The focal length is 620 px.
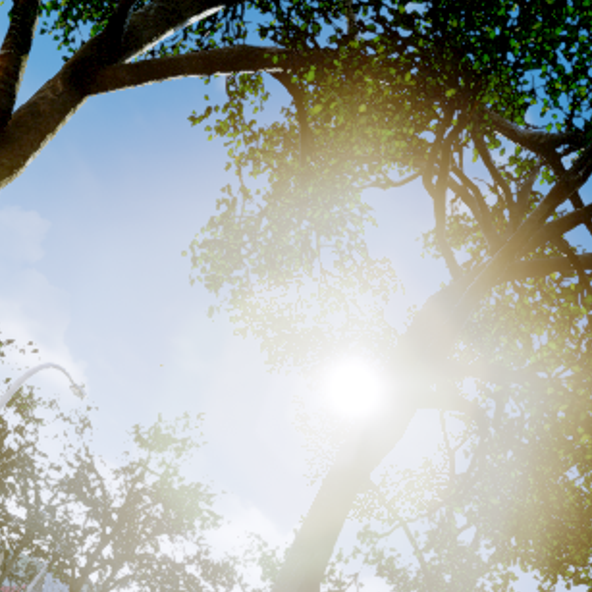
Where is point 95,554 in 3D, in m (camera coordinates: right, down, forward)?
(-12.18, 15.85, 35.80)

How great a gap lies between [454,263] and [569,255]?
2638 millimetres

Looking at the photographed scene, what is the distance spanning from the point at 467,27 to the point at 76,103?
8274mm

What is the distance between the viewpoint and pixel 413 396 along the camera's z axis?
9.72 metres

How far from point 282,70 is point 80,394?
35.2 feet

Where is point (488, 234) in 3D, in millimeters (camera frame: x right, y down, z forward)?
(4587, -1315, 14899)

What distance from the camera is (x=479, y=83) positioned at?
43.8ft

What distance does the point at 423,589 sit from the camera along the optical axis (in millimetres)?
27601

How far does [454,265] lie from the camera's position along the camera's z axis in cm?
1282

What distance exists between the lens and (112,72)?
48.0 feet

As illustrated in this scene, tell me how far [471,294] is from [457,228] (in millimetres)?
10159

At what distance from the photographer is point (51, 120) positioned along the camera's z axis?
13991 millimetres

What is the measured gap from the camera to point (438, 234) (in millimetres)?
13096

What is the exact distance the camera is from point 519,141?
14.8m

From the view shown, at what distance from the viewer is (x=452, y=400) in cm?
1214

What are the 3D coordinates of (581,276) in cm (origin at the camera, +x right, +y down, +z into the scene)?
(621, -32, 1341)
